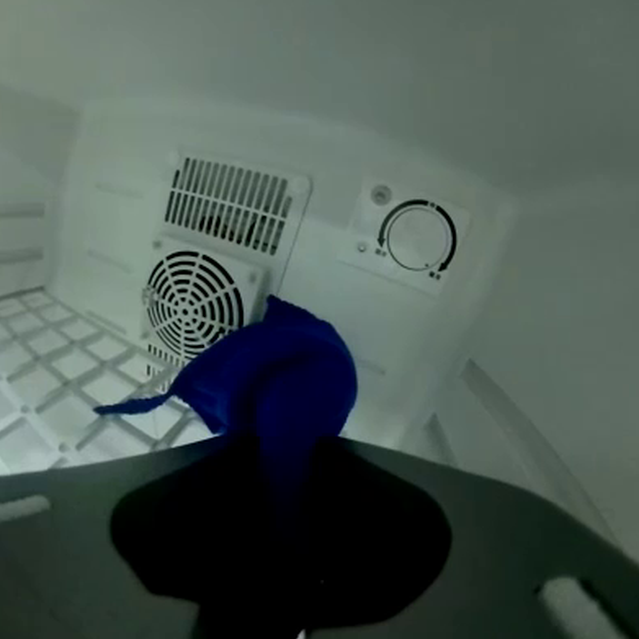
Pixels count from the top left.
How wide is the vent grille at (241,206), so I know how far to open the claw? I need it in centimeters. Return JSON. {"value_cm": 4.7}
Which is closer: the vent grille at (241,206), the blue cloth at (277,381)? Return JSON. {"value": "blue cloth"}
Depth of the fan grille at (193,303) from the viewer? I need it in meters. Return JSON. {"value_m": 0.162}
